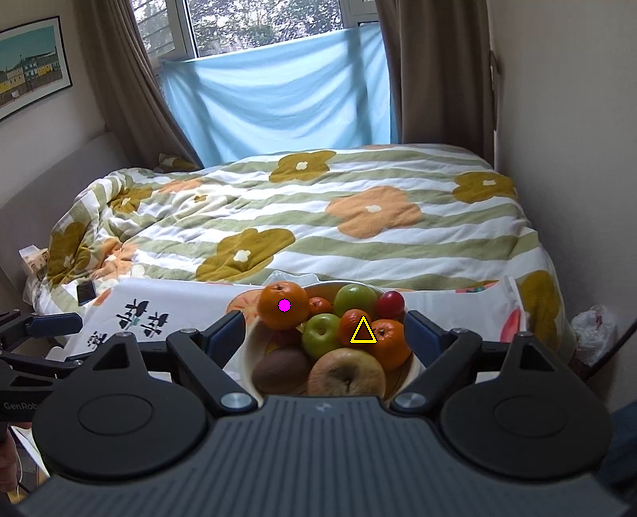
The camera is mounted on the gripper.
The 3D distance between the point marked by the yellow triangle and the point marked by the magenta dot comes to 92 mm.
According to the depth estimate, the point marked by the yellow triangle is 278 mm from the camera.
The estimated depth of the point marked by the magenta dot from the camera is 317 mm.
